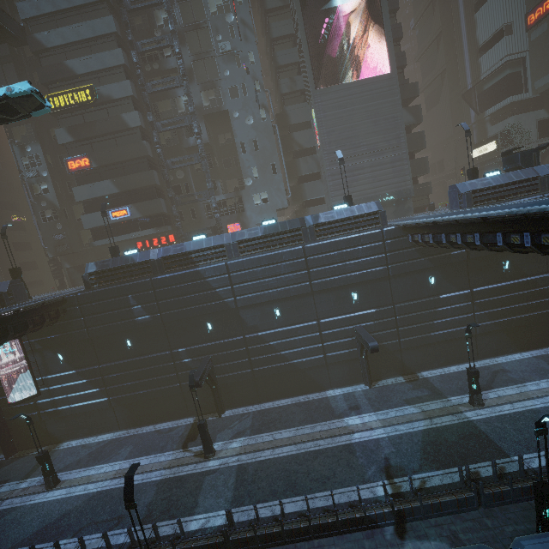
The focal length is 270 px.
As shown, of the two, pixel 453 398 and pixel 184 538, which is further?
pixel 453 398

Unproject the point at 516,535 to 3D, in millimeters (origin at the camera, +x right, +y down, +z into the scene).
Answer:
(9311, 10036, 10547)

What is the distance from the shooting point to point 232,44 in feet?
99.2

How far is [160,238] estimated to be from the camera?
32875 millimetres

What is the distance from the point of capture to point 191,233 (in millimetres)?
33062

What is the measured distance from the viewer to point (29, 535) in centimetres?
1503

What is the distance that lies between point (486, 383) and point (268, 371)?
15630 millimetres

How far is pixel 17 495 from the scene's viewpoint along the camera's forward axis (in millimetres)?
18156

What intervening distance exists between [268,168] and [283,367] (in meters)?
22.3

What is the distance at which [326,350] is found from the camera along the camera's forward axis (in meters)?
21.8

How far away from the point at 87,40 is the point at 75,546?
40852 millimetres

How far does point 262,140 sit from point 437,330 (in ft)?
86.6

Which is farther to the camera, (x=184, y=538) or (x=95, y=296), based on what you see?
(x=95, y=296)

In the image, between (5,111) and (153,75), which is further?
(153,75)

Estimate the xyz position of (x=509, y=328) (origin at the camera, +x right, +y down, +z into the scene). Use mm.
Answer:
(18657, 4316, 21750)

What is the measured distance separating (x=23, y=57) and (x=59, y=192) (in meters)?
14.5

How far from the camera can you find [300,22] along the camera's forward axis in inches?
1126

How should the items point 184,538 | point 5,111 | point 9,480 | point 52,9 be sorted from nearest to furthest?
point 184,538 → point 5,111 → point 9,480 → point 52,9

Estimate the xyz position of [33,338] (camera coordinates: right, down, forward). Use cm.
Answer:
(-1915, 507, 2177)

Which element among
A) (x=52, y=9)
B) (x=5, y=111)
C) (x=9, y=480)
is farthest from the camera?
(x=52, y=9)

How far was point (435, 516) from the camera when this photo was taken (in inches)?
461

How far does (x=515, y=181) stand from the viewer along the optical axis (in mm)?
20531

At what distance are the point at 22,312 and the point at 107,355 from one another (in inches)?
263
